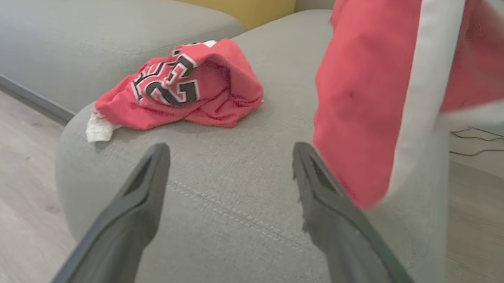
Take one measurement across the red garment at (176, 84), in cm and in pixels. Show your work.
True size ≈ 20.5 cm
Edges: (115, 86), (259, 82)
Size in pixels = sqrt((259 - 115)^2 + (86 - 82)^2) = 144 px
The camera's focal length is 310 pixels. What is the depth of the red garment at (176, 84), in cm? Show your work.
Distance = focal length * true size / size in pixels = 310 * 20.5 / 144 = 44.1 cm
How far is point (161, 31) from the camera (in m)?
0.84
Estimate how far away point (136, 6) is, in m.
1.04
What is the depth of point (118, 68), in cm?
73.7
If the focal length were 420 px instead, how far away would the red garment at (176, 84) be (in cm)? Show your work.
Distance = focal length * true size / size in pixels = 420 * 20.5 / 144 = 59.8 cm
